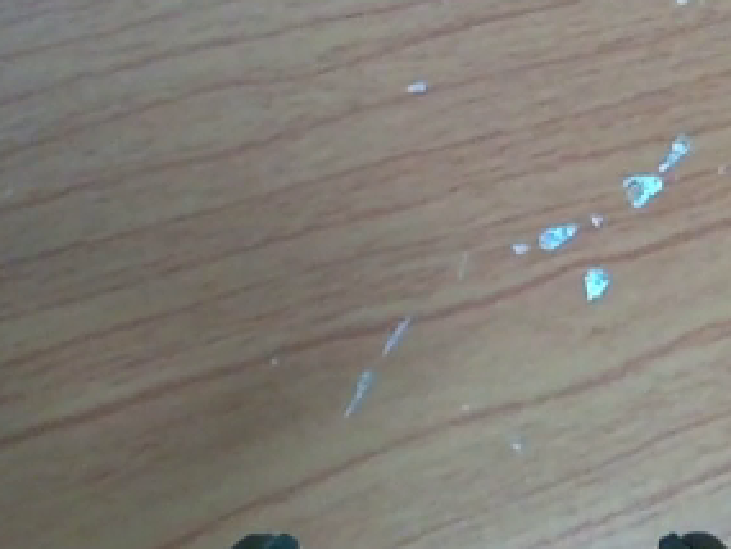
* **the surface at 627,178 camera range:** 5.8 inches
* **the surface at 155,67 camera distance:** 5.3 inches
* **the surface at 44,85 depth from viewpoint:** 5.2 inches
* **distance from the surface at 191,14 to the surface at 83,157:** 1.0 inches
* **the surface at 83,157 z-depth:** 5.2 inches
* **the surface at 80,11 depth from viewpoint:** 5.3 inches
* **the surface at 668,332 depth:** 5.8 inches
